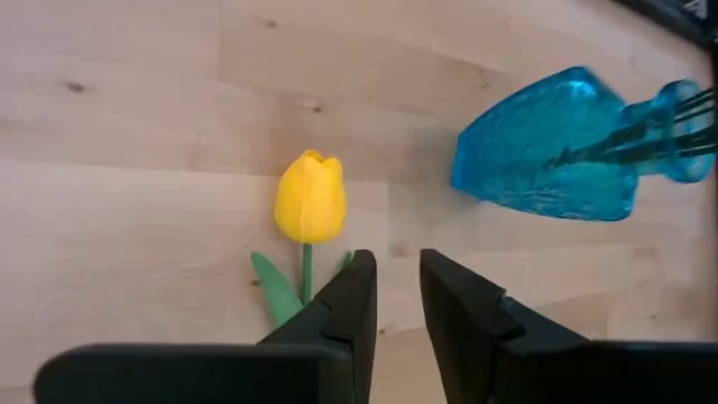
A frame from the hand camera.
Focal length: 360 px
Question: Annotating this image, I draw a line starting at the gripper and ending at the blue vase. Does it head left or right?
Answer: right

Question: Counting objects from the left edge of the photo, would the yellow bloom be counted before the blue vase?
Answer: yes

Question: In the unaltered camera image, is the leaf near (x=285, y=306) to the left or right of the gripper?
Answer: left

